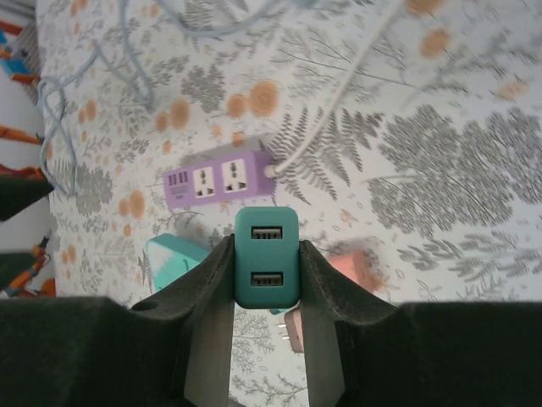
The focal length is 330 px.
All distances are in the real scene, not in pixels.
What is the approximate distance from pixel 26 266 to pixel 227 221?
0.206m

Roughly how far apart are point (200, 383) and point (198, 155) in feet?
1.286

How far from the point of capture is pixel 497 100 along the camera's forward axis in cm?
24.1

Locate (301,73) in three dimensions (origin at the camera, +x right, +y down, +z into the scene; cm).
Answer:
(2.9, -13.2, 34.0)

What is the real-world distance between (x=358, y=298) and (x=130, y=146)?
1.751 ft

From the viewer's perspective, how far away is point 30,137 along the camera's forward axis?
78.8cm

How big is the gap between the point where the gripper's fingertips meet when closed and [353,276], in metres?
0.163

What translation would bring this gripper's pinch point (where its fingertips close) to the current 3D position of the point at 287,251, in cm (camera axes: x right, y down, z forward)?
(0.8, 0.0, -1.9)

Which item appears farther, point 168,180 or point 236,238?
point 168,180

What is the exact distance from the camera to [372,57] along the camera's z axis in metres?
0.295

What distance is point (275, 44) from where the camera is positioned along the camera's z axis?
356 millimetres

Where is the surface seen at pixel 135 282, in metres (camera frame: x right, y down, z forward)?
(-0.230, 0.135, 0.555)

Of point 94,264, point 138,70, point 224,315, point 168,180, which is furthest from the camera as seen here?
point 94,264

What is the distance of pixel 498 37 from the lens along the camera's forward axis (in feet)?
0.785

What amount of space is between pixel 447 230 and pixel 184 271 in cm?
29.5

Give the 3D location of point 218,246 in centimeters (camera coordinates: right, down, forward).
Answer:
(-2.1, 1.7, 13.1)

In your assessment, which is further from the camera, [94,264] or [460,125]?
[94,264]

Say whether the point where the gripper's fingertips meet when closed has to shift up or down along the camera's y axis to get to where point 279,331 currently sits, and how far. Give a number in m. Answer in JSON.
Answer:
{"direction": "down", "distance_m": 0.127}

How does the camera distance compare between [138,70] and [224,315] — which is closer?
[224,315]

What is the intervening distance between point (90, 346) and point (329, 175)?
0.306 m

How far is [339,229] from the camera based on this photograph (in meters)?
0.324

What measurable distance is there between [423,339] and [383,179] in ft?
0.913

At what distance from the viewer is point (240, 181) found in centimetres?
35.8

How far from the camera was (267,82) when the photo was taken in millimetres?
366

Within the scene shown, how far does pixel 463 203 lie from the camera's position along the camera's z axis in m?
0.259

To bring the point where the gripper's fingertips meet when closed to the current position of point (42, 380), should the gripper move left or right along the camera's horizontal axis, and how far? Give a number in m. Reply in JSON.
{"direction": "left", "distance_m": 0.019}

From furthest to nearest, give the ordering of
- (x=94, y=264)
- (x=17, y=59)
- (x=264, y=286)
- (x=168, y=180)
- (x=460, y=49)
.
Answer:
(x=17, y=59) → (x=94, y=264) → (x=168, y=180) → (x=460, y=49) → (x=264, y=286)
